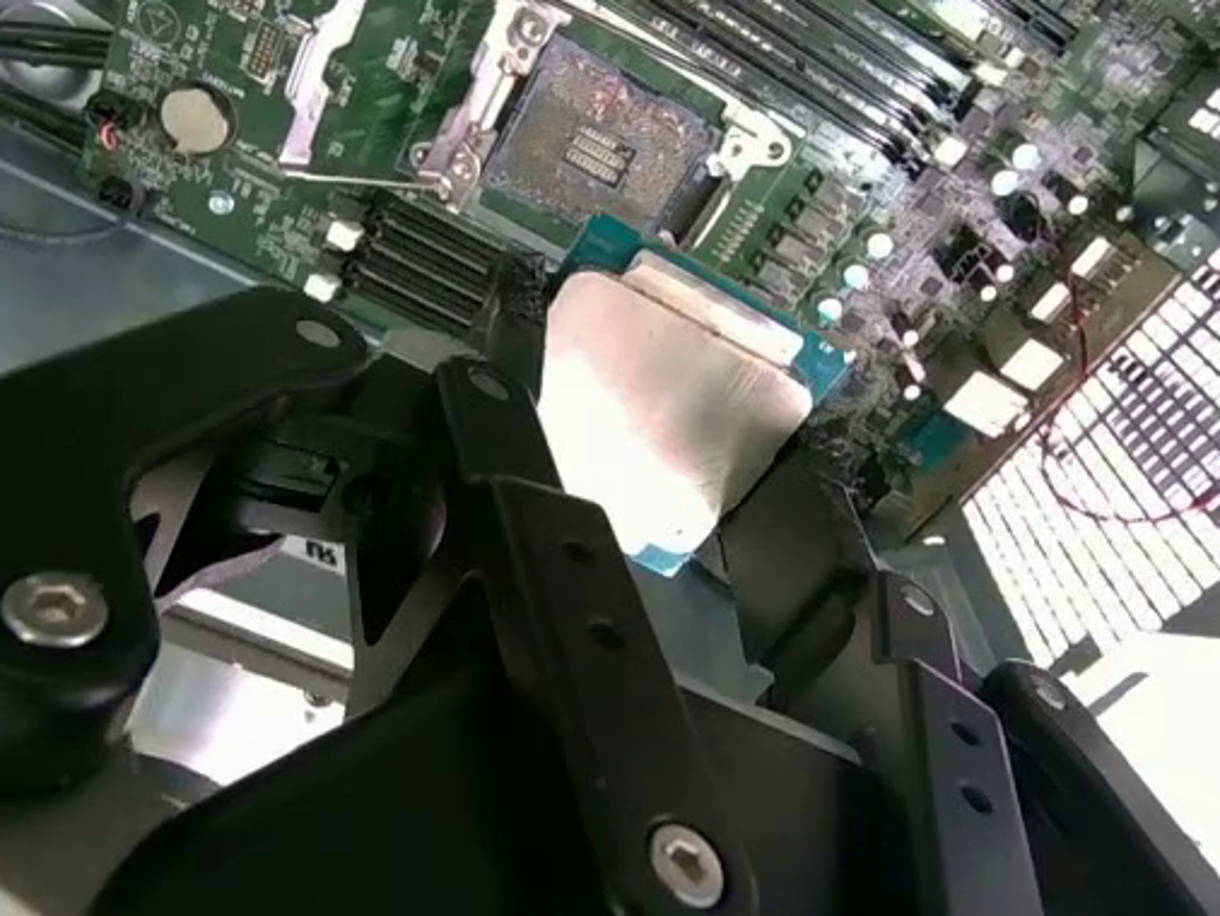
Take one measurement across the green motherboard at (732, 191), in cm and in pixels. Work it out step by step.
Physical size ≈ 32.5 cm
Edges: (102, 191), (1129, 191)
Size in pixels = 1129 - 102 = 1027 px
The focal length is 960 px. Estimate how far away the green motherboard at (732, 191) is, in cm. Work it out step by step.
Depth = focal length × physical size / size in pixels = 960 × 32.5 / 1027 = 30.4 cm
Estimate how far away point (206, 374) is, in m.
0.088
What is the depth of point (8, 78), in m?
0.306
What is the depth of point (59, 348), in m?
0.253
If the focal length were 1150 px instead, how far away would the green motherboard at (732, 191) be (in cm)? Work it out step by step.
Depth = focal length × physical size / size in pixels = 1150 × 32.5 / 1027 = 36.4 cm
